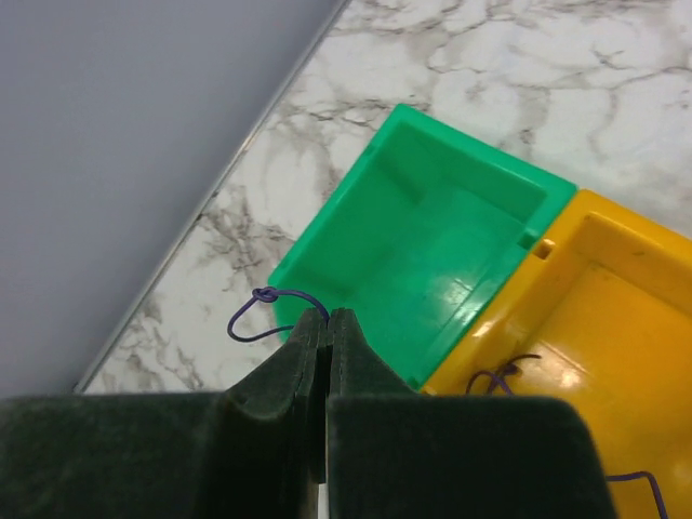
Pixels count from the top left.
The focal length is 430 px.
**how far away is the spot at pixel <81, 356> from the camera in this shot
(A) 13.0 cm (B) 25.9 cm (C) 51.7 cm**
C

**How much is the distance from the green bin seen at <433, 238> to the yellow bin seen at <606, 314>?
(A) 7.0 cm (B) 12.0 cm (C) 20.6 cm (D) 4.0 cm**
B

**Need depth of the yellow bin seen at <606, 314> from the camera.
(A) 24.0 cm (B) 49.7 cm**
A

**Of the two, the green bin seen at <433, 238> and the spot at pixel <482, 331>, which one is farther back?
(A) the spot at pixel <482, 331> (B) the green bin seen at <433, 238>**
B

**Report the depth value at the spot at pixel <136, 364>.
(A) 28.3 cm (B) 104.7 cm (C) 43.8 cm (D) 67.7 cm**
C

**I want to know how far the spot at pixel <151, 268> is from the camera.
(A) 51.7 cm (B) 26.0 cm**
A

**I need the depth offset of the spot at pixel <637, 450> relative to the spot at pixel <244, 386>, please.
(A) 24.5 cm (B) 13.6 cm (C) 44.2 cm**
B

